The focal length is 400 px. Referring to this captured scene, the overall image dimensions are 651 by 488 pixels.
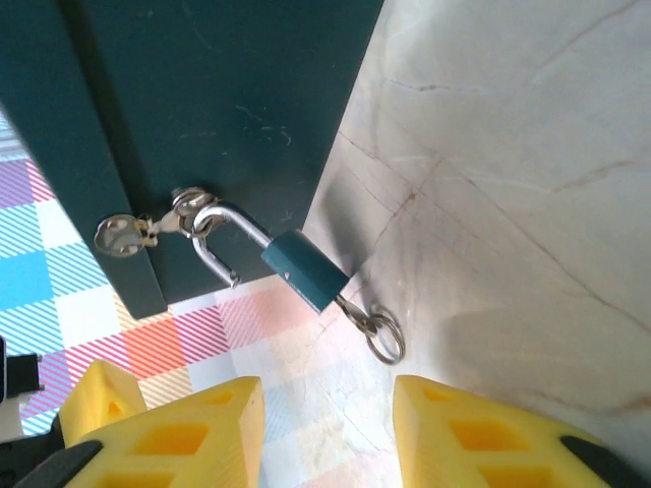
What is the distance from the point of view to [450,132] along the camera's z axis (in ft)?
0.248

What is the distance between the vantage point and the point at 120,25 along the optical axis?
0.227 feet

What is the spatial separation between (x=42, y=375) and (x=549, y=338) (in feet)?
2.528

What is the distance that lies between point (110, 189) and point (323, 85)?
6.0 centimetres

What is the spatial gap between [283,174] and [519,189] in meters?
0.077

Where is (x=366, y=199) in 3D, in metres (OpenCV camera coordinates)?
(0.013, -0.013, 0.112)

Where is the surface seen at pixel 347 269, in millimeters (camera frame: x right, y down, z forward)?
(9, 8, 136)

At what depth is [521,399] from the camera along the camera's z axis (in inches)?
2.95

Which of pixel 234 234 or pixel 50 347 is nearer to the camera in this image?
pixel 234 234

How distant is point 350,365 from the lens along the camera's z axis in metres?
0.156

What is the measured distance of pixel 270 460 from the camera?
0.495 metres

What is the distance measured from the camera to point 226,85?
0.291 feet

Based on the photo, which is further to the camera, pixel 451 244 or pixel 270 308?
pixel 270 308

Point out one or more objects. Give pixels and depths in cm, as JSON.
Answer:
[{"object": "silvery shackle", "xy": [245, 223], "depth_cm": 12.0}, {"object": "thin metal key", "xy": [352, 305], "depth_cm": 13.4}]

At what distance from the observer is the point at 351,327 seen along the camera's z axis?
14.5 centimetres

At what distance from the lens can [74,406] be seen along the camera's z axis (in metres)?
0.178

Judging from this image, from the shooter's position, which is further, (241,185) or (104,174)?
(241,185)

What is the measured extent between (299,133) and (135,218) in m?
0.053
